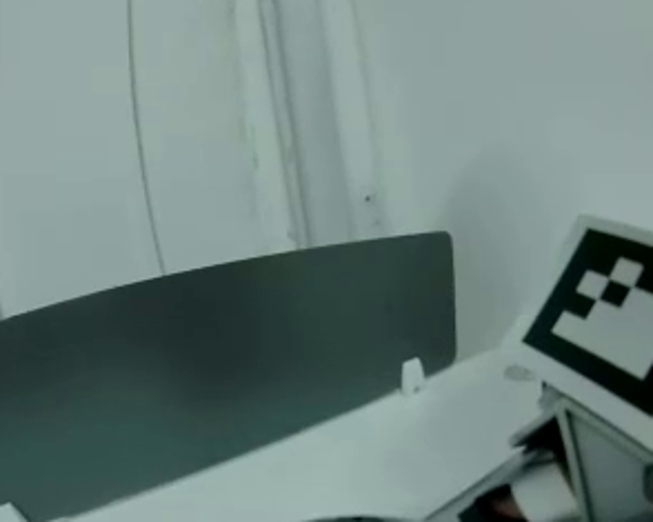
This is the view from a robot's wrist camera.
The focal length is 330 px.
How far is pixel <451, 61> from where the picture was taken? Answer: The distance between the lens and pixel <451, 61> is 63.1 centimetres.
Range to pixel <631, 287>? Answer: The camera sees pixel <631, 287> at a depth of 8.5 centimetres.
How far is pixel <651, 367> from me, looking through this camera? Answer: Pixel <651, 367> sits 6.8 centimetres from the camera.
25 centimetres — is pixel <407, 434> closer than that to the camera? Yes or no? Answer: No
Is pixel <87, 103> more than 74 centimetres from where the picture was taken? Yes or no? Answer: No
Checking: how far is pixel <623, 340> from my camera right now? Answer: The camera's distance to pixel <623, 340> comes out to 7.9 centimetres.
how far away is pixel <58, 327> from the camera in this shot Answer: The distance between the lens and pixel <58, 327> is 27.9 centimetres.
